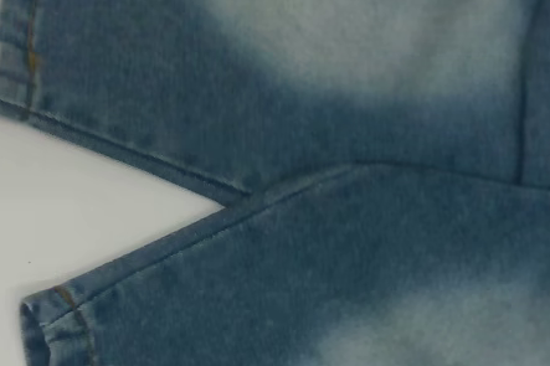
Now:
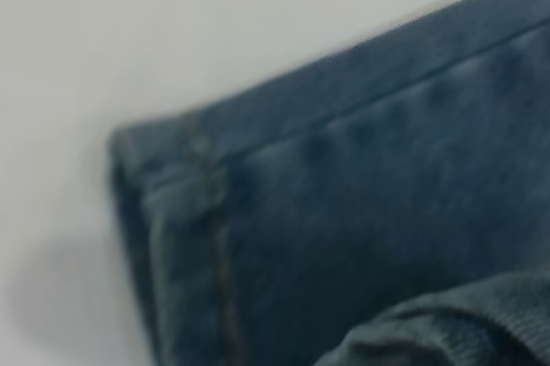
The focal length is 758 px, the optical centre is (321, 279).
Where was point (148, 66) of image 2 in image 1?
out of view
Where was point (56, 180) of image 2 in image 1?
out of view
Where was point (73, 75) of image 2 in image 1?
out of view
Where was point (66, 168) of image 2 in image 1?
out of view
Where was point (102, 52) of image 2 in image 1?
out of view
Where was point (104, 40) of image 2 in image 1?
out of view
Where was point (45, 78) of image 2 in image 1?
out of view
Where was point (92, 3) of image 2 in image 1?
out of view
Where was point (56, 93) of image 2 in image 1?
out of view
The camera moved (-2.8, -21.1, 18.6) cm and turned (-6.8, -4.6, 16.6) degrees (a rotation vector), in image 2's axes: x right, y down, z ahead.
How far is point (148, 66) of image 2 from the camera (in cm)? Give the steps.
In image 1: out of view, so can't triangulate
Estimated depth: about 21.9 cm
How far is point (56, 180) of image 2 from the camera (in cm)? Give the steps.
In image 1: out of view, so can't triangulate
Estimated depth: about 21.7 cm
